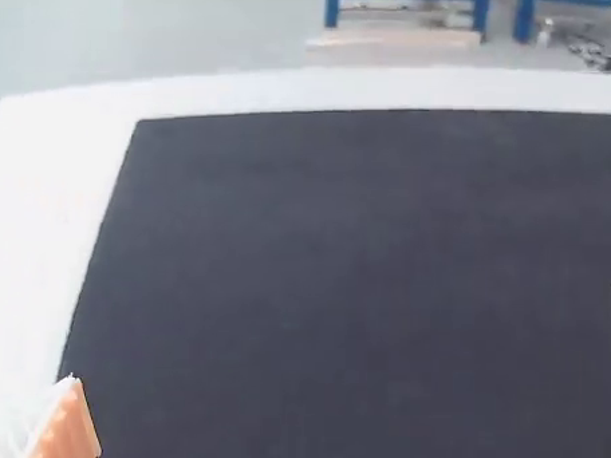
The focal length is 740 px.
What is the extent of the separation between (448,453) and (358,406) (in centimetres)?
8.1

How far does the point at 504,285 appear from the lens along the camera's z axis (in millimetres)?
676

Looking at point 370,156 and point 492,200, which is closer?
point 492,200

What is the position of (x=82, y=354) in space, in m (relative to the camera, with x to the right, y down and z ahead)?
(-0.196, 0.105, 0.605)

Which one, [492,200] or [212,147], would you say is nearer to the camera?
[492,200]

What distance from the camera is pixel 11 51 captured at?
11.561ft

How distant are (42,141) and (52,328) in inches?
14.89

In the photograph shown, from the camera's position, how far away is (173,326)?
2.081ft

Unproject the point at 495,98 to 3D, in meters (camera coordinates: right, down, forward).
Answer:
(0.265, -0.188, 1.008)

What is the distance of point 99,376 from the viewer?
22.99 inches

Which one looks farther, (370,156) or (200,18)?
(200,18)

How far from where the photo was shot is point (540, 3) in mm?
3804

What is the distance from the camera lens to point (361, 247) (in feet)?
2.377

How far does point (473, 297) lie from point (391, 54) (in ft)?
8.664

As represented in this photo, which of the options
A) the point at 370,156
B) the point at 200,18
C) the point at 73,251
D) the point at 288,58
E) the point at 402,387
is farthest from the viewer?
the point at 200,18

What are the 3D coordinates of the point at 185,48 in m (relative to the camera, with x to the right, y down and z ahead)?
(-0.582, -0.859, 3.364)

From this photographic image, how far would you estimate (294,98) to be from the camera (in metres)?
1.001

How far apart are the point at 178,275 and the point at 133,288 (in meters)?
0.046

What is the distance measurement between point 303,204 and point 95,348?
28.2 cm

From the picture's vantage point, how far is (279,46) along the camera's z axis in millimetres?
3356

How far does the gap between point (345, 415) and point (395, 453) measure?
0.052 metres

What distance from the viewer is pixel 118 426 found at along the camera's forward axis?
54.2cm

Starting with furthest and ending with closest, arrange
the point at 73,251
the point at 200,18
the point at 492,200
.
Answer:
the point at 200,18 → the point at 492,200 → the point at 73,251
